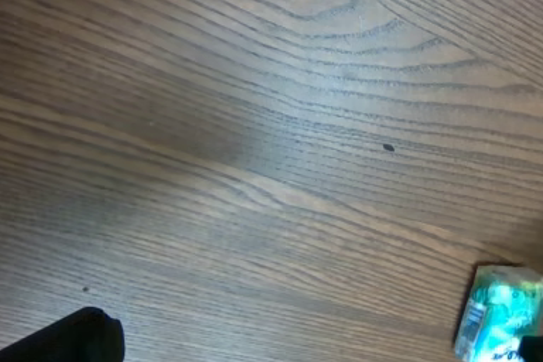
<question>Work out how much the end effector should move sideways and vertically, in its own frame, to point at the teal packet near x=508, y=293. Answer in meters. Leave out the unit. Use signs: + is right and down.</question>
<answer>[0.124, 0.146]</answer>
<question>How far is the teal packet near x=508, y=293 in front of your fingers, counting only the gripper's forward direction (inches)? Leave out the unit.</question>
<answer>7.2</answer>
